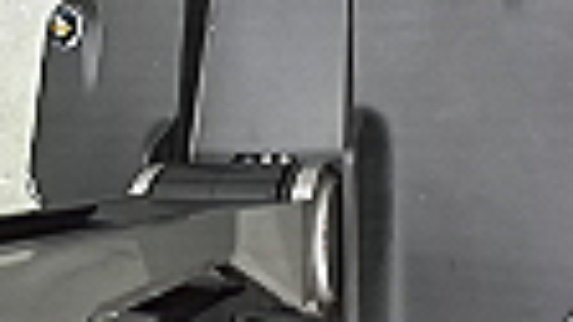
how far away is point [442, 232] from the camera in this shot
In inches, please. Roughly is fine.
15

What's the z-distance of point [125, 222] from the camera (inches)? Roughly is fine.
9

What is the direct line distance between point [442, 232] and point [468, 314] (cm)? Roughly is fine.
6

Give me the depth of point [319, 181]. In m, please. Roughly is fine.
0.36

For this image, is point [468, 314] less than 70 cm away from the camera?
Yes

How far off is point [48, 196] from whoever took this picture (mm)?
561

